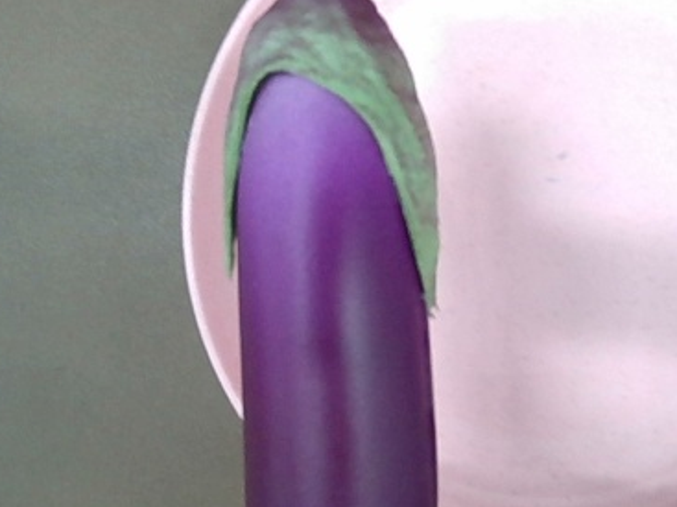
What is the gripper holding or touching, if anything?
No gripper contact is visible
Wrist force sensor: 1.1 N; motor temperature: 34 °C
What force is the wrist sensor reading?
The wrist force sensor reads 1.1 N.
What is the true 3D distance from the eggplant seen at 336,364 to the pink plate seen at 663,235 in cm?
13
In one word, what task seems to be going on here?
Picking
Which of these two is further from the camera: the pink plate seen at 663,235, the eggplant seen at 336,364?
pink plate
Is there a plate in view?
Yes, there is a pale pink plate in view.
